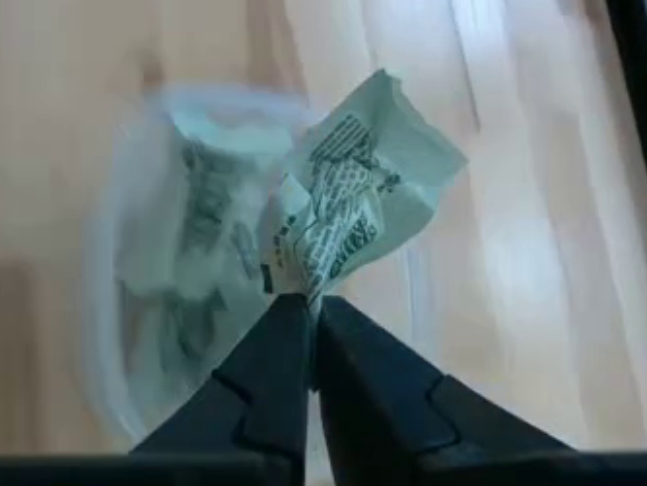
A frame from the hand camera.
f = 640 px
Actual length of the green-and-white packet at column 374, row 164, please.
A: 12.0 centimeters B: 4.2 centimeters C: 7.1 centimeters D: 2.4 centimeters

B

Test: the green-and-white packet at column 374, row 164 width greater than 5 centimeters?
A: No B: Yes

A

